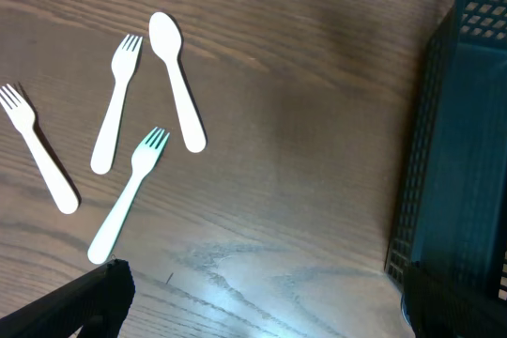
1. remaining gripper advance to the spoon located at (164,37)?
298 millimeters
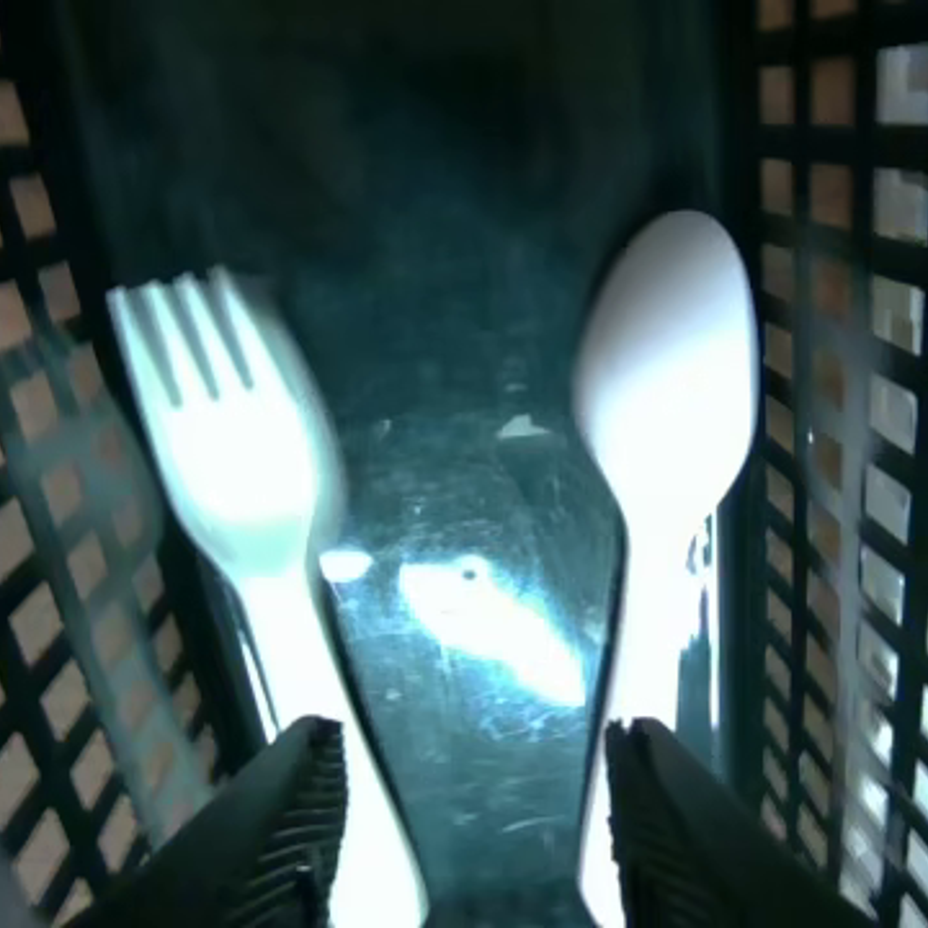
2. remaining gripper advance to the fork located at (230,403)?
53 millimeters
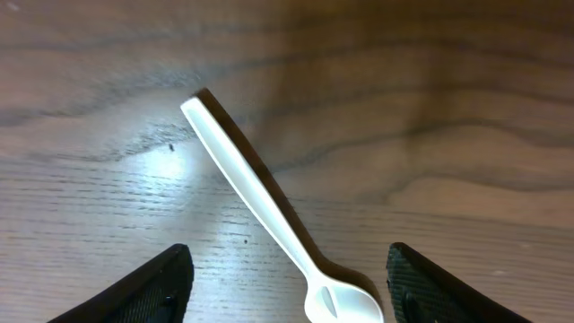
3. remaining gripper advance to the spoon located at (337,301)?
37 millimeters
